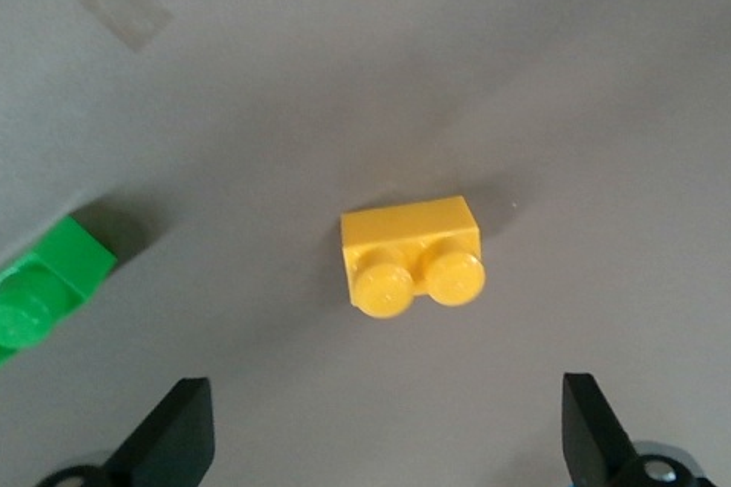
Prompt: Give me the width of the yellow block at [411, 249], please. (in mm) Return JSON.
Response: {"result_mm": 60}

Prompt: What's the depth of the yellow block at [411, 249] in this frame? (in mm) Return JSON.
Response: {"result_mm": 268}

